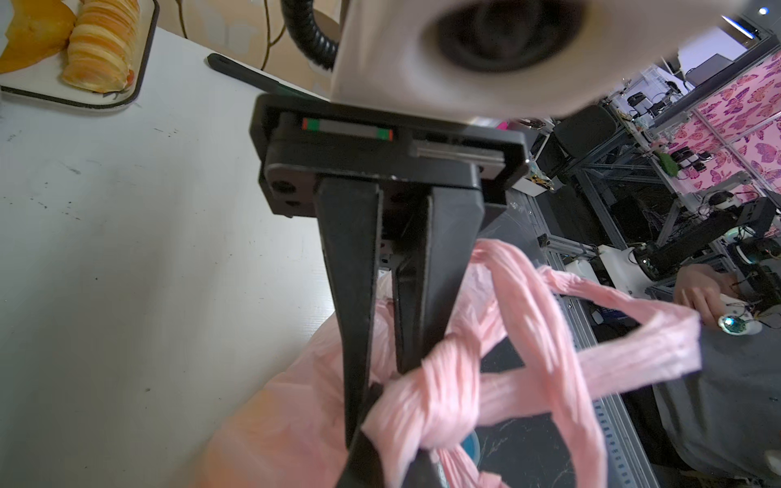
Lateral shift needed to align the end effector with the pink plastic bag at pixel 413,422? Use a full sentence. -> Compared with the fingertips, the pink plastic bag at pixel 413,422 sits off to the side by 0.7 centimetres right.
